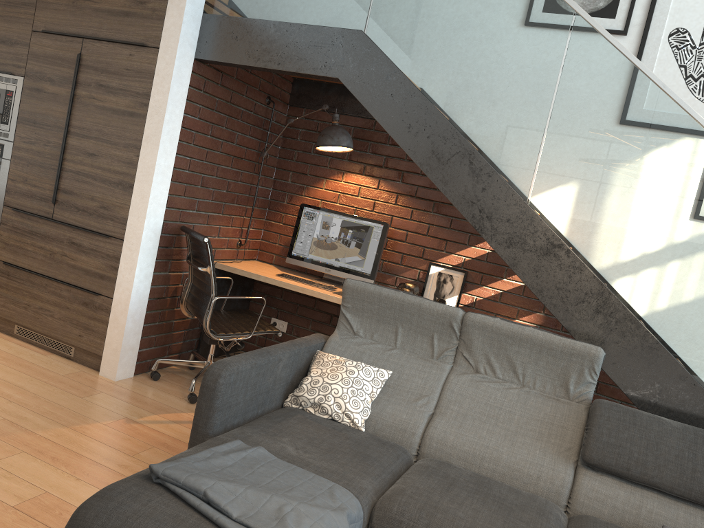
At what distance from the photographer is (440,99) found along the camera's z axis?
3139 mm

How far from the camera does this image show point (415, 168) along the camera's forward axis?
4.39 meters

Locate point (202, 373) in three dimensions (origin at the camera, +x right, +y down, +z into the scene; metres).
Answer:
(-0.92, 0.68, 3.77)

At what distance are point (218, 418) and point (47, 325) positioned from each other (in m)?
2.14

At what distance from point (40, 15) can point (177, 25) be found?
1099 mm

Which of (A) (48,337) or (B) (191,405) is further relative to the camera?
(A) (48,337)

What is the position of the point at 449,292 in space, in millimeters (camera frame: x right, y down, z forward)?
(687, 200, 4277)

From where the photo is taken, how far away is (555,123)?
293 cm

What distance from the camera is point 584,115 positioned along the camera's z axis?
2878mm

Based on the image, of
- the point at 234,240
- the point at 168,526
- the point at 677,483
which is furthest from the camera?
the point at 234,240

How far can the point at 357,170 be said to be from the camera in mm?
4563

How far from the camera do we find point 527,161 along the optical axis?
2.98 meters

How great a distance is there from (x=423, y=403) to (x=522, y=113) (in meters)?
1.48

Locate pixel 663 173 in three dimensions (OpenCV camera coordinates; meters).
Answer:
(1.41, -0.41, 2.76)

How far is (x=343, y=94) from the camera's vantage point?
4584mm

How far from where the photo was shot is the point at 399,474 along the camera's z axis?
2.43m

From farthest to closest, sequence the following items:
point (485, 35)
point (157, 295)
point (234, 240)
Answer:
point (234, 240)
point (157, 295)
point (485, 35)

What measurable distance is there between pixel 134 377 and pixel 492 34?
2.89 m

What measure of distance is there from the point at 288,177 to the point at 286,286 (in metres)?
1.06

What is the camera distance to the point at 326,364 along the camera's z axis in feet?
9.52

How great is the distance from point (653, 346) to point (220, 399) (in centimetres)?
191

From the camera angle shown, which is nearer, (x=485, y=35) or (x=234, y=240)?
(x=485, y=35)
